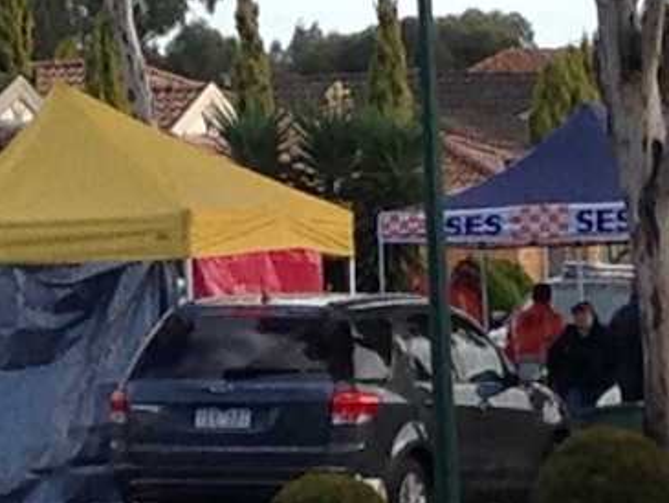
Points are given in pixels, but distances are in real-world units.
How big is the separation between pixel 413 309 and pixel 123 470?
7.64 ft

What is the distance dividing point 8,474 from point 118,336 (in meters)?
1.28

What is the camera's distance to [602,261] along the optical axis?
5023cm

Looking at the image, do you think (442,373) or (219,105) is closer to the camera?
(442,373)

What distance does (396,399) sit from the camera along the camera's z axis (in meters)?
18.5

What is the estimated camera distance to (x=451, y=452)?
55.7 feet

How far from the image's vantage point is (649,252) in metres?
22.9

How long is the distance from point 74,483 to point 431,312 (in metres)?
3.74

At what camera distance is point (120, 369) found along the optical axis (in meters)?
20.1

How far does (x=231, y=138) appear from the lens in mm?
37113

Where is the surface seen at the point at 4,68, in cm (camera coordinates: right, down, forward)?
(-626, -346, 5402)

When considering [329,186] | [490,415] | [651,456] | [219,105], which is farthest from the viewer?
[219,105]

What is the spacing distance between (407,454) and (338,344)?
34.1 inches

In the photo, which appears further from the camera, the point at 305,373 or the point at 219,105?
the point at 219,105

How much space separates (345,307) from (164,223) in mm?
1556

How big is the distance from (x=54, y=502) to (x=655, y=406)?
5.23 meters

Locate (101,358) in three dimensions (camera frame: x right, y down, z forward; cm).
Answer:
(-164, 76, 2012)

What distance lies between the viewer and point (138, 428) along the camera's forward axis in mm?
18365

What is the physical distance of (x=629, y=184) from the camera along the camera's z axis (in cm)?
2320

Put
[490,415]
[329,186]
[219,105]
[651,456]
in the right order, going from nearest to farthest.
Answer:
[651,456], [490,415], [329,186], [219,105]

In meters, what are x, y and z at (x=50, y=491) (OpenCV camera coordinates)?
(-2.01, 1.69, 20.19)

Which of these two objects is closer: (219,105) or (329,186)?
(329,186)

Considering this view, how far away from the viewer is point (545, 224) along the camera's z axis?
90.3 ft
